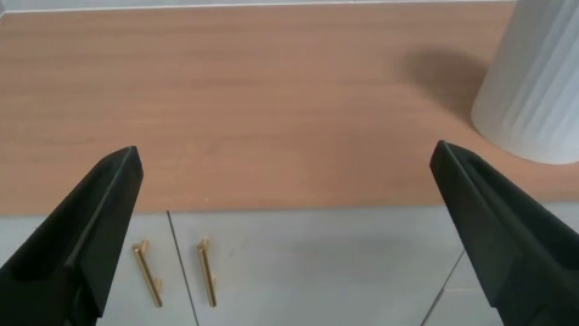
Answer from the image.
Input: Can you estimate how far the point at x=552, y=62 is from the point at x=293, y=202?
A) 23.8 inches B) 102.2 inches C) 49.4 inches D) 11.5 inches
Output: D)
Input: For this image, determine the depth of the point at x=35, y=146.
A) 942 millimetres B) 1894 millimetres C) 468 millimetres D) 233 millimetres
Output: C)
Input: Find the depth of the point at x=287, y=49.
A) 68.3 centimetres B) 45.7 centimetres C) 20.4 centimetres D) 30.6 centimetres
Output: A)
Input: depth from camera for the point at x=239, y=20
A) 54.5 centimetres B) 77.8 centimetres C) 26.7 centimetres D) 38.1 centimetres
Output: B)
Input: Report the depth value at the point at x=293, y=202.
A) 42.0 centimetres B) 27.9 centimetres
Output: A)
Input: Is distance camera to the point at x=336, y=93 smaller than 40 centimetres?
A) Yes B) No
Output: B)
